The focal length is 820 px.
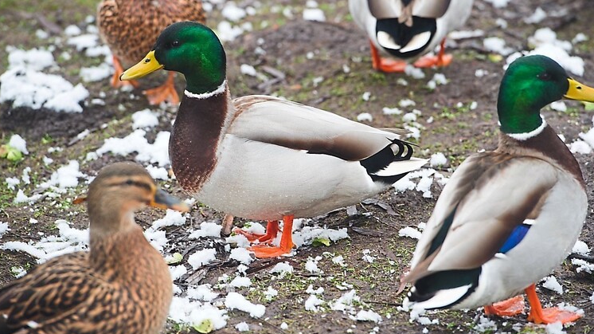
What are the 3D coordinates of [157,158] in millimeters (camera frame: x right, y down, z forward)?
(-934, -59, 5461)

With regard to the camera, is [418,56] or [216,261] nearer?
[216,261]

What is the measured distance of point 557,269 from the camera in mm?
4190

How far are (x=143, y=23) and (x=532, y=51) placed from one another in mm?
3070

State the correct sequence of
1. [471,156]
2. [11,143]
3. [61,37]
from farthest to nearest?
[61,37]
[11,143]
[471,156]

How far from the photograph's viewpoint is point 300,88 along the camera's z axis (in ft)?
21.3

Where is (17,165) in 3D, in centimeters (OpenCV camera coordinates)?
(-190, -1, 557)

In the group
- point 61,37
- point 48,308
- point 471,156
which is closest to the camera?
point 48,308

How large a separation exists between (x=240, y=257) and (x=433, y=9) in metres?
2.56

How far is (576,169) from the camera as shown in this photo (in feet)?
12.3

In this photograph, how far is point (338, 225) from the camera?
15.4 ft

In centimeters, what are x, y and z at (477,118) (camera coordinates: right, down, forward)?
(130, -35, 588)

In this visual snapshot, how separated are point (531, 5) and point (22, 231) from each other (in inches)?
209

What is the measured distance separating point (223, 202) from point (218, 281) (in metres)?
0.41

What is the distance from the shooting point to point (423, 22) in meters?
5.83

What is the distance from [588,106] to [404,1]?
1522 mm

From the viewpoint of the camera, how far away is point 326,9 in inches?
311

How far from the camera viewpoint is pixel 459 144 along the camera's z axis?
5.55 m

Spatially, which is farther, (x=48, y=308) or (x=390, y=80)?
(x=390, y=80)

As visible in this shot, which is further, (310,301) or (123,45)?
(123,45)

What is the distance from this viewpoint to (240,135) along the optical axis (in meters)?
4.19

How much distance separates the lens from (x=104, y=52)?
7.01 m

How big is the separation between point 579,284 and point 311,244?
4.58 feet
